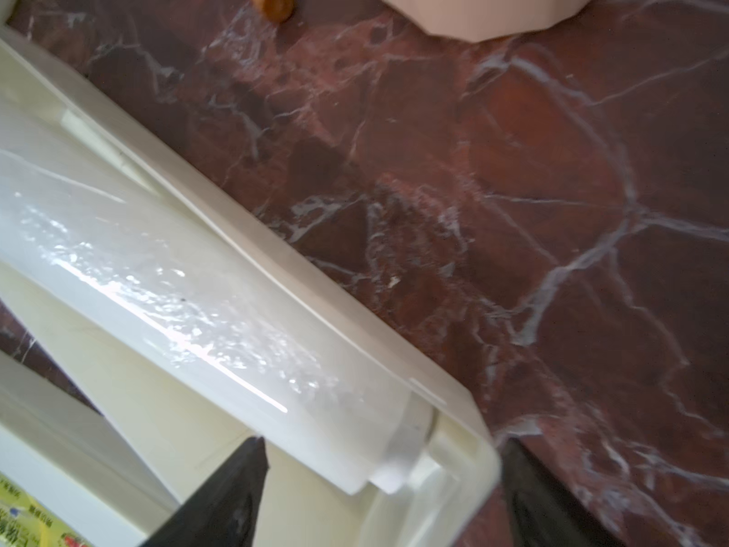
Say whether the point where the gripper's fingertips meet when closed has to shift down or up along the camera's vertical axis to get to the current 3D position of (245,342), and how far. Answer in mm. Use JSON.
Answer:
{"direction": "up", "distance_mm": 28}

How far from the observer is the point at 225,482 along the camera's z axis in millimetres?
76

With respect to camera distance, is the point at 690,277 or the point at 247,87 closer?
the point at 690,277

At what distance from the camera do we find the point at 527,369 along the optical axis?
0.15 metres

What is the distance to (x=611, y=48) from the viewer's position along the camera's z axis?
14.9cm

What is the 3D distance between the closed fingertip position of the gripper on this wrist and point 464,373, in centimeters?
7.8

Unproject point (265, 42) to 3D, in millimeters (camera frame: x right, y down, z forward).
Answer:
(-61, -134, 195)

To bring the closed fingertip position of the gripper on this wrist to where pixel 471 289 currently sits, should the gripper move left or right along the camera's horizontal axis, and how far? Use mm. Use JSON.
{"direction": "right", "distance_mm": 51}

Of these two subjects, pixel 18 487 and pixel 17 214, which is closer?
pixel 17 214

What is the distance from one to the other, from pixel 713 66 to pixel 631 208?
0.07m

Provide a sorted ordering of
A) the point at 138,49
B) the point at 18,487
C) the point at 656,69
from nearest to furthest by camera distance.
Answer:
the point at 656,69 < the point at 18,487 < the point at 138,49

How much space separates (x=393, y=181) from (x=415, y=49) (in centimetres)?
7.1

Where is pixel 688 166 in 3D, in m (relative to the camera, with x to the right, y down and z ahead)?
(0.154, -0.047, 0.139)

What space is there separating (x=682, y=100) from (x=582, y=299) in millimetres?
100

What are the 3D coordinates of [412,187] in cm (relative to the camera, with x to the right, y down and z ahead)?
(2.7, -4.4, 16.9)

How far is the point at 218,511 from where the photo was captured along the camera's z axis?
71 millimetres

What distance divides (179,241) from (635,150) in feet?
0.69

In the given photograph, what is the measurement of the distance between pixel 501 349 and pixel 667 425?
7.8cm

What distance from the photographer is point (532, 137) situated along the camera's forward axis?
15.6cm

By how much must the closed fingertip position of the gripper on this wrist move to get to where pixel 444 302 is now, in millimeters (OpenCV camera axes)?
(37, -37, 66)

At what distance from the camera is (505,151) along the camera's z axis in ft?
0.52

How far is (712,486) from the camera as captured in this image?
0.424ft

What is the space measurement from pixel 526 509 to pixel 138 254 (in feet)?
0.49

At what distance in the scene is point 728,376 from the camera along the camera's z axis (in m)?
0.13

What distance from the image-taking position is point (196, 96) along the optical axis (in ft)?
0.67

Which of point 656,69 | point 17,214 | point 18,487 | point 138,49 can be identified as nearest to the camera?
point 17,214

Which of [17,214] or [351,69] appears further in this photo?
[351,69]
